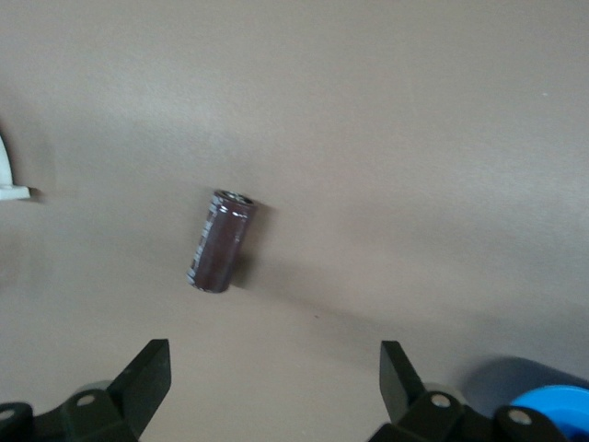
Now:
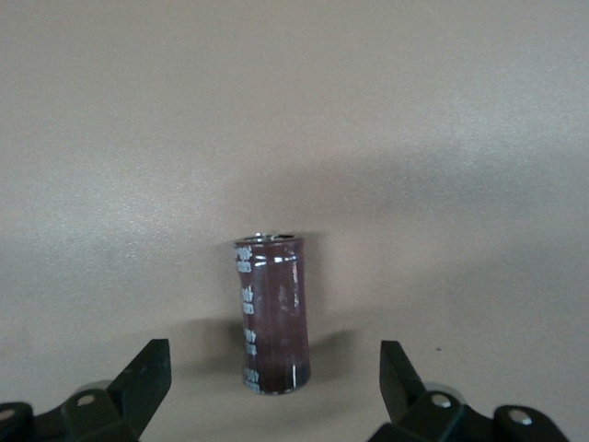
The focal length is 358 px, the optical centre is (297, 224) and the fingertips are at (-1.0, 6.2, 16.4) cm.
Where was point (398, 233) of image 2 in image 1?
[326, 229]
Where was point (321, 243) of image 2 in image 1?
[270, 215]
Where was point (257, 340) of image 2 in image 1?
[202, 254]
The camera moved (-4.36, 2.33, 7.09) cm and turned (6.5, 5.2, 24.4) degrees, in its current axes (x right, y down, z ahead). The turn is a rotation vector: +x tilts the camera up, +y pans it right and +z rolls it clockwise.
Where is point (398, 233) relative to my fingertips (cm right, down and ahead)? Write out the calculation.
Match in image 1: (326, 229)
Lens distortion: small
Without the rotation = (326, 229) rotated by (-6.5, -5.2, -24.4) degrees = (302, 263)
Parallax in x = 302 − 398 = -96 px
Pixels from centre = 302 − 297 = 5 px
Depth = (focal length × move right − pixels from centre × move ahead) / parallax = (358 × (-4.36) − 5 × 7.09) / (-96) = (-1560.88 − 35.45) / (-96) = -1596.33 / (-96) = 16.6 cm
Right of the camera = (x − centre x) × depth / focal length = (398 − 297) × 16.6 / 358 = 4.7 cm
Down from the camera = (y − centre y) × depth / focal length = (233 − 224) × 16.6 / 358 = 0.4 cm
From the fingertips = (right, down, depth) − fingertips = (4.7, 0.4, 16.6) − (-1.0, 6.2, 16.4) = (5.7, -5.8, 0.2) cm
Between the fingers? no
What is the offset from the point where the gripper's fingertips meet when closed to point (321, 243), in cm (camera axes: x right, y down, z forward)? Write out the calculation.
Match in image 1: (270, 215)
Lens distortion: small
Without the rotation = (270, 215) rotated by (-6.5, -5.2, -24.4) degrees = (245, 274)
Parallax in x = 245 − 321 = -76 px
Pixels from centre = 245 − 297 = -52 px
Depth = (focal length × move right − pixels from centre × move ahead) / parallax = (358 × (-4.36) − (-52) × 7.09) / (-76) = (-1560.88 − (-368.68)) / (-76) = -1192.2 / (-76) = 15.7 cm
Right of the camera = (x − centre x) × depth / focal length = (321 − 297) × 15.7 / 358 = 1.1 cm
Down from the camera = (y − centre y) × depth / focal length = (243 − 224) × 15.7 / 358 = 0.8 cm
From the fingertips = (right, down, depth) − fingertips = (1.1, 0.8, 15.7) − (-1.0, 6.2, 16.4) = (2.1, -5.4, -0.7) cm
Between the fingers? no
